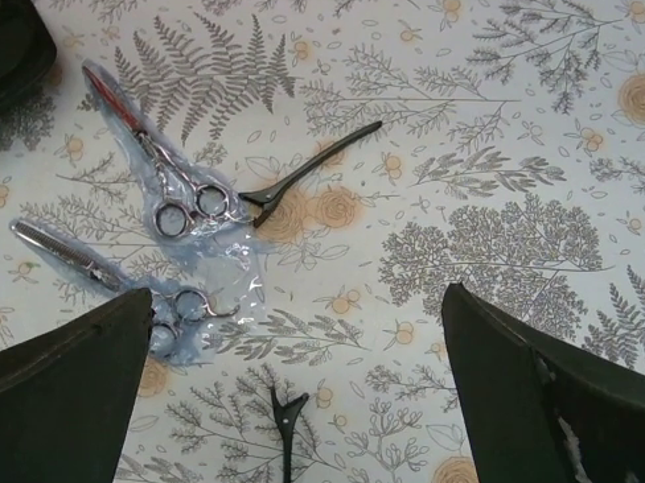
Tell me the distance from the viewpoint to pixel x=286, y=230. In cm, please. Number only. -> 36.1
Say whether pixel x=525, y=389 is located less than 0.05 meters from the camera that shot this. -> no
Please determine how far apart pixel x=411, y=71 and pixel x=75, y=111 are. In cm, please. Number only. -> 24.5
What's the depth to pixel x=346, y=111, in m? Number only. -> 0.372
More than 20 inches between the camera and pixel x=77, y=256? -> no
